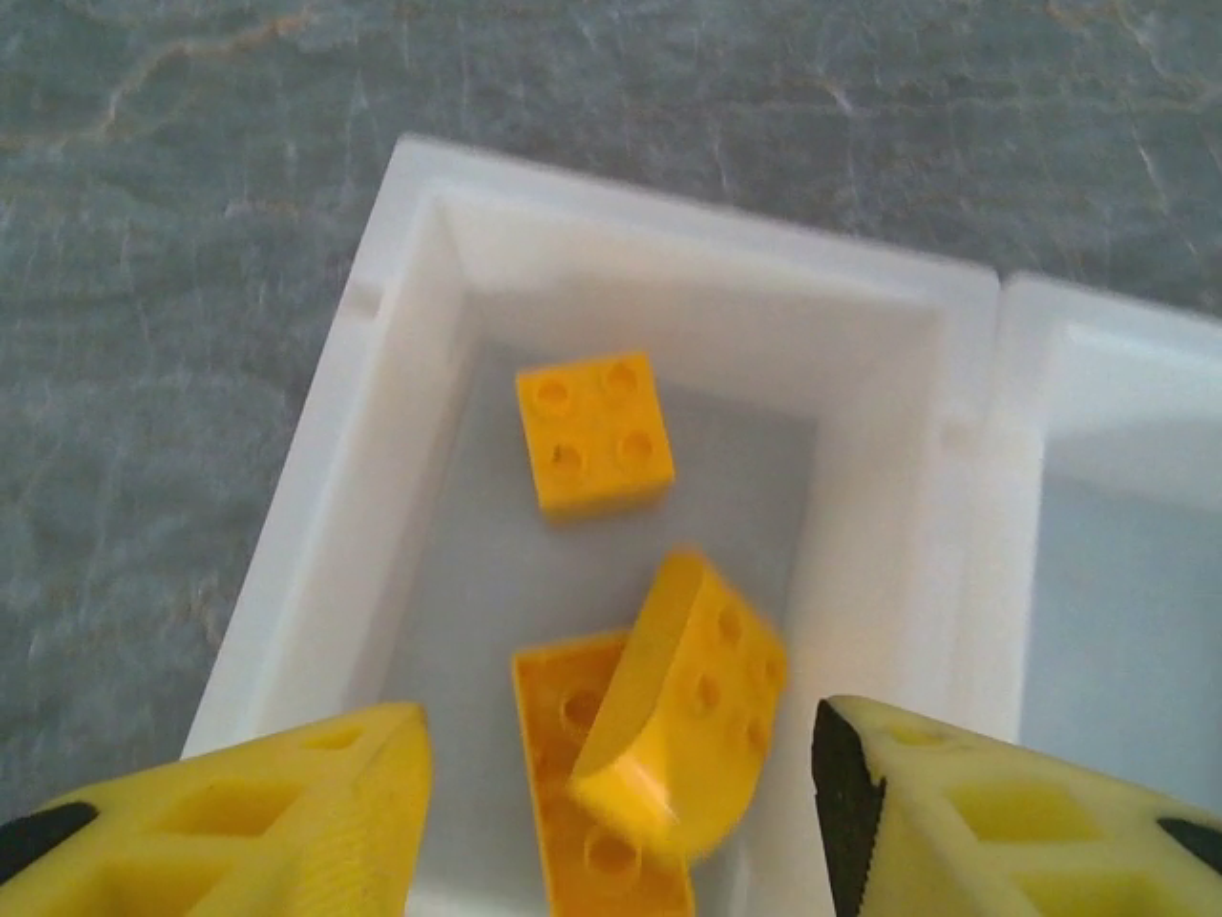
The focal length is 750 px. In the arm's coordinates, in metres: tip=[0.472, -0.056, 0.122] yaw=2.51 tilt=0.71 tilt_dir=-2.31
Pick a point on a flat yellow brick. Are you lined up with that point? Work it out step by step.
Flat yellow brick: pixel (554, 742)
Where the gripper would land, going straight down: (586, 700)
Offset right in the image ≈ -0.007 m
Offset up in the image ≈ -0.009 m
Image right, in the arm's axes = (cos(yaw), sin(yaw)) = (cos(2.51), sin(2.51)) = (-0.807, 0.590)
Image up, in the arm's axes = (-sin(yaw), cos(yaw)) = (-0.590, -0.807)
Move = offset right * image right + offset up * image up = -0.007 * (-0.807, 0.590) + (-0.009) * (-0.590, -0.807) = (0.011, 0.003) m
Goal = tip + move = (0.472, -0.056) + (0.011, 0.003) = (0.483, -0.053) m
Length of the move = sqrt(0.011^2 + 0.003^2) = 0.011 m
Lined up (within 0.02 m)? 0.011 < 0.02, so yes
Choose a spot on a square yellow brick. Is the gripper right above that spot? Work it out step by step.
Square yellow brick: pixel (594, 432)
Where the gripper would land, going straight down: (586, 700)
Offset right in the image ≈ 0.001 m
Offset up in the image ≈ 0.059 m
Image right, in the arm's axes = (cos(yaw), sin(yaw)) = (cos(2.51), sin(2.51)) = (-0.807, 0.590)
Image up, in the arm's axes = (-sin(yaw), cos(yaw)) = (-0.590, -0.807)
Move = offset right * image right + offset up * image up = 0.001 * (-0.807, 0.590) + 0.059 * (-0.590, -0.807) = (-0.036, -0.047) m
Goal = tip + move = (0.472, -0.056) + (-0.036, -0.047) = (0.436, -0.103) m
Length of the move = sqrt((-0.036)^2 + (-0.047)^2) = 0.059 m
Lined up (within 0.02 m)? 0.059 >= 0.02, so no
